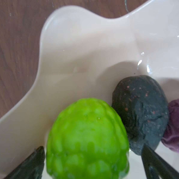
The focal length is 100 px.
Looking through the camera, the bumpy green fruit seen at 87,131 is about 7.7 centimetres away.
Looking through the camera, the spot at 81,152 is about 7.2 centimetres away.
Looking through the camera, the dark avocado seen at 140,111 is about 9.7 centimetres away.
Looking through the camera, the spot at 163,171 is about 6.2 centimetres away.
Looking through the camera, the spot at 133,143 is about 10.3 centimetres away.
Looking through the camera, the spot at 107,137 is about 7.7 centimetres away.
